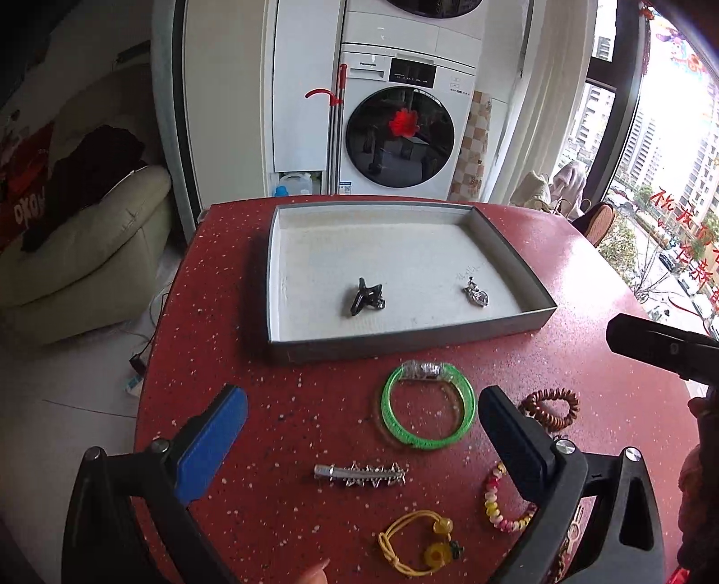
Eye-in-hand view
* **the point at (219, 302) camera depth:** 26 cm
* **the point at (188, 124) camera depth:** 65 cm
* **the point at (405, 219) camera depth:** 38 cm
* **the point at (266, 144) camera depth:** 88 cm
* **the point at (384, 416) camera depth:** 19 cm
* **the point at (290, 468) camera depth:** 16 cm
